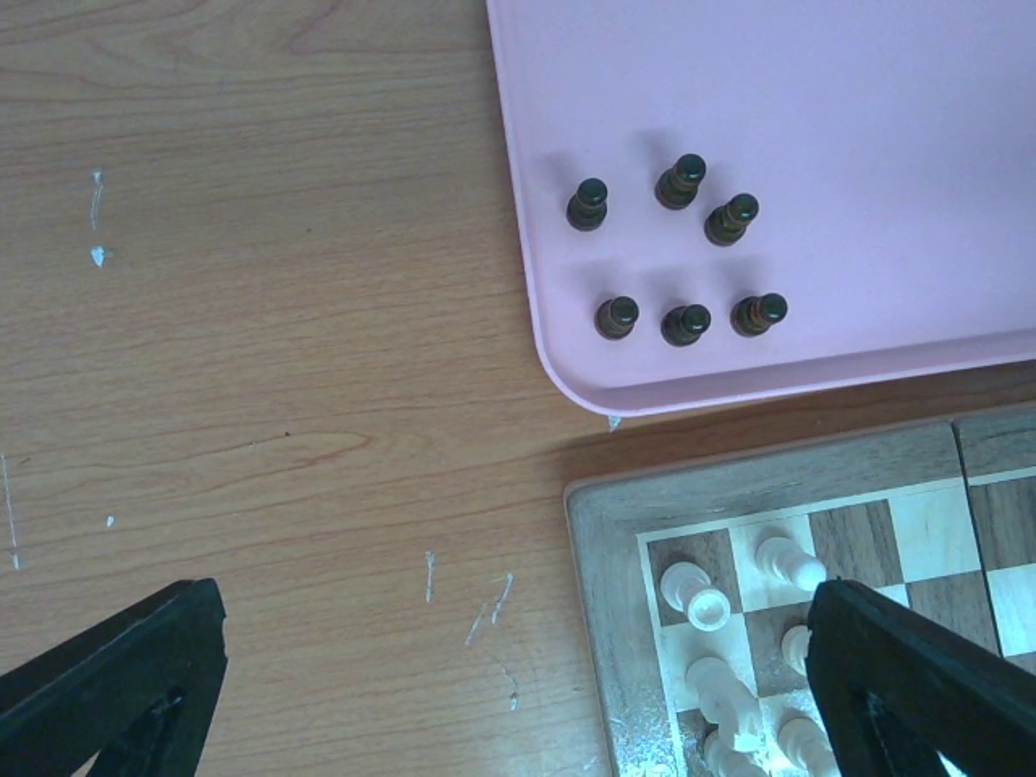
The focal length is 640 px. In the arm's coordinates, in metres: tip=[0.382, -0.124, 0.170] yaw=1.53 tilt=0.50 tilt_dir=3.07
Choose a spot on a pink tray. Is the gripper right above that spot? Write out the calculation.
Pink tray: at (876, 122)
Going straight down, the gripper lands at: (511, 506)
Error right in the picture ≈ 0.150 m
Error up in the picture ≈ 0.154 m
Picture right, in the arm's axes = (cos(yaw), sin(yaw)) = (cos(1.53), sin(1.53)) = (0.041, 0.999)
Picture up, in the arm's axes = (-sin(yaw), cos(yaw)) = (-0.999, 0.041)
Move = error right * picture right + error up * picture up = 0.150 * (0.041, 0.999) + 0.154 * (-0.999, 0.041) = (-0.148, 0.156) m
Target = tip + move = (0.382, -0.124) + (-0.148, 0.156) = (0.234, 0.032) m
Length of the move = sqrt((-0.148)^2 + 0.156^2) = 0.215 m
Lined up (within 0.02 m)? 0.215 >= 0.02, so no
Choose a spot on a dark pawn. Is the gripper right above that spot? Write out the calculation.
Dark pawn: at (729, 222)
Going straight down, the gripper lands at: (511, 506)
Error right in the picture ≈ 0.082 m
Error up in the picture ≈ 0.107 m
Picture right, in the arm's axes = (cos(yaw), sin(yaw)) = (cos(1.53), sin(1.53)) = (0.041, 0.999)
Picture up, in the arm's axes = (-sin(yaw), cos(yaw)) = (-0.999, 0.041)
Move = error right * picture right + error up * picture up = 0.082 * (0.041, 0.999) + 0.107 * (-0.999, 0.041) = (-0.104, 0.086) m
Target = tip + move = (0.382, -0.124) + (-0.104, 0.086) = (0.278, -0.038) m
Length of the move = sqrt((-0.104)^2 + 0.086^2) = 0.135 m
Lined up (within 0.02 m)? 0.135 >= 0.02, so no
